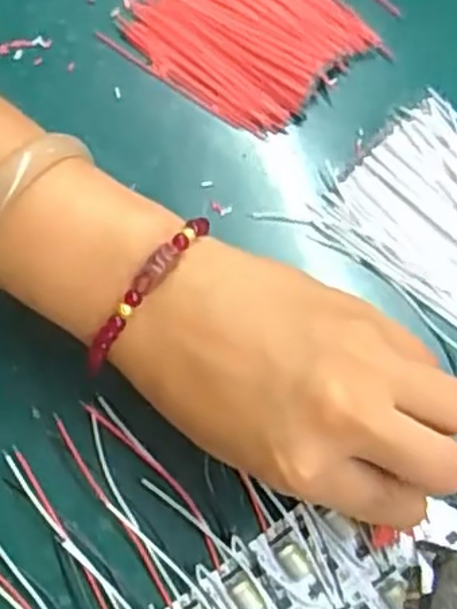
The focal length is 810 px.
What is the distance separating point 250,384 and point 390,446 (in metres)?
0.047

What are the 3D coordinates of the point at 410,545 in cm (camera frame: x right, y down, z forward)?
(7.0, 9.3, 31.3)

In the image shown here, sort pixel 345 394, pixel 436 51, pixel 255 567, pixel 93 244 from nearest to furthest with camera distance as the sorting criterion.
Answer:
pixel 345 394 → pixel 93 244 → pixel 255 567 → pixel 436 51

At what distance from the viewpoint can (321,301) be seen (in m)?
0.265

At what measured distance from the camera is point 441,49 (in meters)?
0.390

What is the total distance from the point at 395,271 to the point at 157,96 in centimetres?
13.4

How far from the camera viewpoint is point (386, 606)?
0.993ft

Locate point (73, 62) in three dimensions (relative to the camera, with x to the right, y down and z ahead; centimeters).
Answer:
(-7.2, -11.2, 38.0)

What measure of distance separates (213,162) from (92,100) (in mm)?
64

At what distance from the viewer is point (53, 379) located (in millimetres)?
326

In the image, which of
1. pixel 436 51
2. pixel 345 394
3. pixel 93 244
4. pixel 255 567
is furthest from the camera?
pixel 436 51

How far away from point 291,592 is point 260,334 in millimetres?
109

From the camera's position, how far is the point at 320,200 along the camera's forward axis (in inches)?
14.16

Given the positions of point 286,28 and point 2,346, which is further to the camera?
point 286,28

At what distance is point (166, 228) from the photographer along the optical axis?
0.275 metres

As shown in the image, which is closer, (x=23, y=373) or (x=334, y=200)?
(x=23, y=373)

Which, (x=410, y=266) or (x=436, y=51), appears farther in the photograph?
(x=436, y=51)

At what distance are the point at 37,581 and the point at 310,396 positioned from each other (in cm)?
13.6

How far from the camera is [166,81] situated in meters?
0.377

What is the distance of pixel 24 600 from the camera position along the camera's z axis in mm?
298

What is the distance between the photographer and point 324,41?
377mm

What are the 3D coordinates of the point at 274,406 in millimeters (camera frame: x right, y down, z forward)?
(14, 31, 247)

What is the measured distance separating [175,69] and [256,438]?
19.9 centimetres
